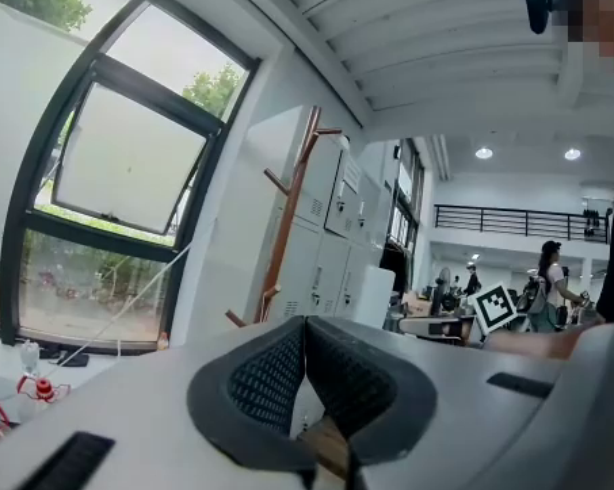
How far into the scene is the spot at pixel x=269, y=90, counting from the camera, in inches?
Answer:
around 44.1 in
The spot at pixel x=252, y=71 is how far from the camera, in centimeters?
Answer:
around 125.4 cm
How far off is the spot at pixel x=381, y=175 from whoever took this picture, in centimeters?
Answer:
around 270.2 cm
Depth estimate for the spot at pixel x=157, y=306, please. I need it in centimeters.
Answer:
around 122.4 cm
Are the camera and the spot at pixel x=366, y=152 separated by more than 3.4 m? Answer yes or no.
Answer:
no
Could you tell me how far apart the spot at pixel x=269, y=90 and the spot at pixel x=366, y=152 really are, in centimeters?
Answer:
around 152.3 cm
